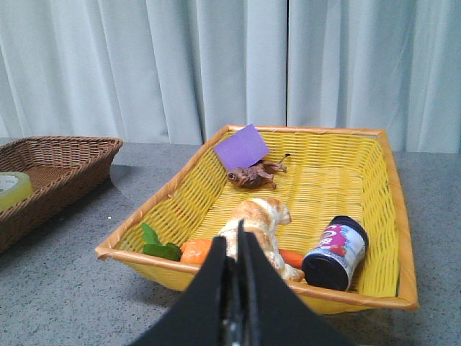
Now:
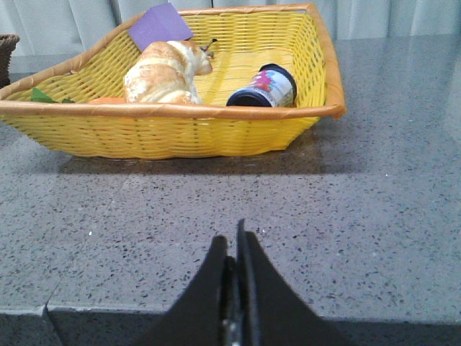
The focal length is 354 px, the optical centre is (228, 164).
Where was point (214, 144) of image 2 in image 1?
hidden
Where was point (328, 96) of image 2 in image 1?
[401, 282]
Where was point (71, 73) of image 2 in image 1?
[168, 197]
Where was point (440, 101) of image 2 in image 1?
out of view
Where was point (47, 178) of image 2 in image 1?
[146, 309]
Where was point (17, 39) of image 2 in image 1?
[121, 144]
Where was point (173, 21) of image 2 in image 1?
[252, 142]
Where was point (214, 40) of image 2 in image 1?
[287, 154]
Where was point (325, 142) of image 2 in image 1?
hidden
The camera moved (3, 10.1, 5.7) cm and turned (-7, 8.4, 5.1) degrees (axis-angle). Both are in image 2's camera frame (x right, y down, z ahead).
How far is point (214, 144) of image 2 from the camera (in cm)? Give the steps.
Match in image 1: hidden, so can't triangulate
Depth by eye: about 28.8 cm
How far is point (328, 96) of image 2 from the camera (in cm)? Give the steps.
Match in image 1: (401, 282)
Lens distortion: small
Corrected for the turn = (401, 282) rotated by (7, -8.4, -5.1) degrees = (344, 218)
Parallax in y = 218 - 96 = 122 px
Pixels from centre = 218 - 164 = 54 px
Depth = (focal length * move down - pixels from centre * move ahead) / parallax = (354 * 10.1 - 54 * 5.7) / 122 = (3575.4 - 307.8) / 122 = 3267.6 / 122 = 26.8 cm
